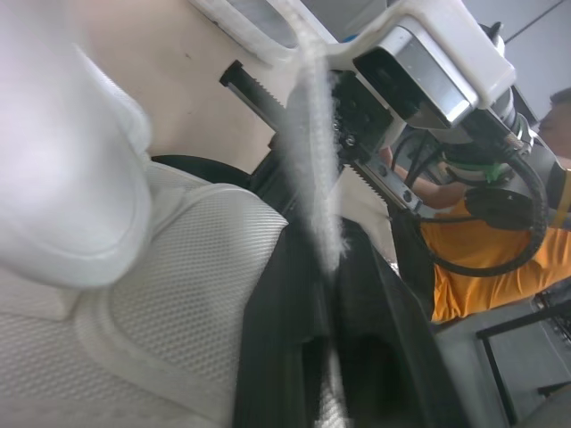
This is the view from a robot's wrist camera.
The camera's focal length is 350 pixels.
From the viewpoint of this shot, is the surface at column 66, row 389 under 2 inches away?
no
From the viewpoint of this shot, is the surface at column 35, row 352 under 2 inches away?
no
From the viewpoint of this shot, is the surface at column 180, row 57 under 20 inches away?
yes
